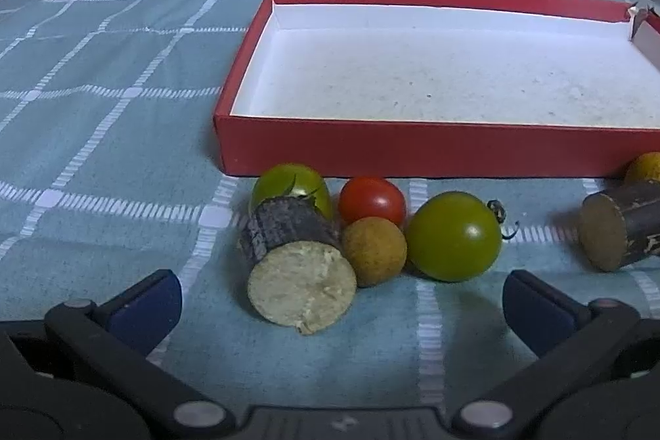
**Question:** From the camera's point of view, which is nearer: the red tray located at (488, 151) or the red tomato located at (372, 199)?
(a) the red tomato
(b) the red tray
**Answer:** (a)

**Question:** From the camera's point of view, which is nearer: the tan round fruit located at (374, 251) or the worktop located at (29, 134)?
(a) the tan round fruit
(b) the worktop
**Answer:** (a)

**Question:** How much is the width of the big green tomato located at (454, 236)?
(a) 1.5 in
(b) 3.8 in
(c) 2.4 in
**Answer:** (a)

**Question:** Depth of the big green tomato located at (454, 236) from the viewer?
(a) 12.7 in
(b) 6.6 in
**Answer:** (b)

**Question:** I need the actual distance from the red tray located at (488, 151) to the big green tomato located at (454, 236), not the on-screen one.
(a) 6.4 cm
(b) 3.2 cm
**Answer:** (a)

